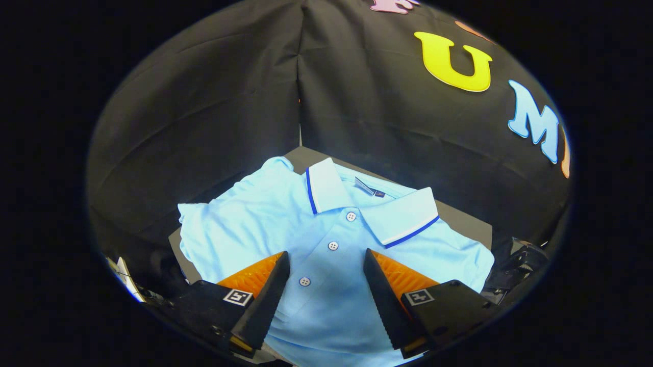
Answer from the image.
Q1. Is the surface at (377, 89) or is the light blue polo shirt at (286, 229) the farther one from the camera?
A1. The surface at (377, 89)

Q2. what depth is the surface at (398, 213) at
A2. Approximately 163 millimeters

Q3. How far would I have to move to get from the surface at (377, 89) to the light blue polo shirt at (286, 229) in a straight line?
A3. Approximately 643 millimeters

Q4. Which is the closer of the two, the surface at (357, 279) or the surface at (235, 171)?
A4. The surface at (357, 279)

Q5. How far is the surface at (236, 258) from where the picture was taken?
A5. Approximately 132 millimeters

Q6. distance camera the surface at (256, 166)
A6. Approximately 667 millimeters

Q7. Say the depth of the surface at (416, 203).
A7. Approximately 169 millimeters

